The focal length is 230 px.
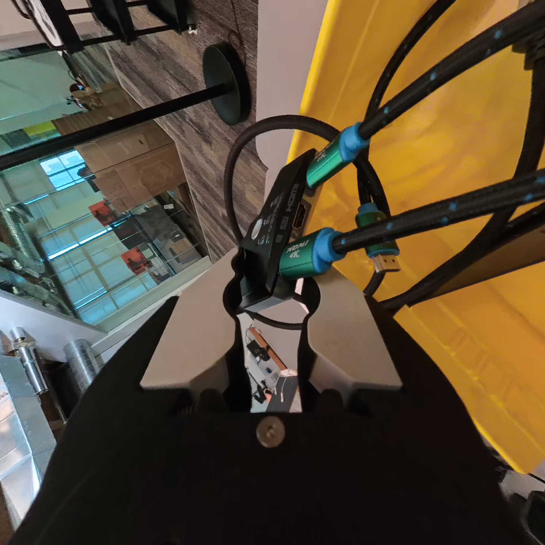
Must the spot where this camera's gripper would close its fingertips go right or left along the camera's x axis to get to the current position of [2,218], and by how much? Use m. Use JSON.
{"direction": "left", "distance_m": 4.864}

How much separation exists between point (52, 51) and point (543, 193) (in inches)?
236.03

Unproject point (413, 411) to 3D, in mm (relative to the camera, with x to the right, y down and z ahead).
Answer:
(35, 34, 56)

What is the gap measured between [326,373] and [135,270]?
5.577 metres

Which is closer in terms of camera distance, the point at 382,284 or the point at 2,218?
the point at 382,284

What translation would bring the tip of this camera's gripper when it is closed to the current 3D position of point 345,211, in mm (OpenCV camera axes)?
(70, -43, 67)

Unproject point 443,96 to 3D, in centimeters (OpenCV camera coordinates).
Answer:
(12.0, -12.3, 16.0)

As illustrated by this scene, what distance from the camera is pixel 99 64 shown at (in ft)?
10.497

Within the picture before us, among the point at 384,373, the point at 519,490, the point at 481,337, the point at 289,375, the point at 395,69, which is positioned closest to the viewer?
the point at 384,373

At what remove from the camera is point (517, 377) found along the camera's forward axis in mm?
183

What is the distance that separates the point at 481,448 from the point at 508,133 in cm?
19.3

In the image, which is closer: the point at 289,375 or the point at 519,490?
the point at 519,490

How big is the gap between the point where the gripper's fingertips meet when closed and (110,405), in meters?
0.114

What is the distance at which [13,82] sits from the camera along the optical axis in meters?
3.353

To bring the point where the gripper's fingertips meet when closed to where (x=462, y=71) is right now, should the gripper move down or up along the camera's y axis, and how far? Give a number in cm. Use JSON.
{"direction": "up", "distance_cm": 4.4}

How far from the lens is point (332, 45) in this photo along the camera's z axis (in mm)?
108

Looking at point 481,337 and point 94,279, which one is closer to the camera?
point 481,337

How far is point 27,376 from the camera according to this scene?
2663 millimetres

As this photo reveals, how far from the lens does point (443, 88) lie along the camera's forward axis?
0.158m

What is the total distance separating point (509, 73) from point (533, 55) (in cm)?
8.1

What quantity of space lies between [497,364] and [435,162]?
0.171m

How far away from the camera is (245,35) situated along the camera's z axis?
1089 millimetres

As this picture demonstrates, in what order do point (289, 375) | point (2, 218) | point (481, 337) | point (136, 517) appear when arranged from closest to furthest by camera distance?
1. point (136, 517)
2. point (481, 337)
3. point (289, 375)
4. point (2, 218)

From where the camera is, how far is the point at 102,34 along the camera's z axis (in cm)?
248.7

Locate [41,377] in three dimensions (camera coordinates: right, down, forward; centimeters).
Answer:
(-274.5, 124.5, 272.1)

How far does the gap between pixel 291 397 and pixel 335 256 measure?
2.219 feet

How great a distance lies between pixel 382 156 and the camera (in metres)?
0.216
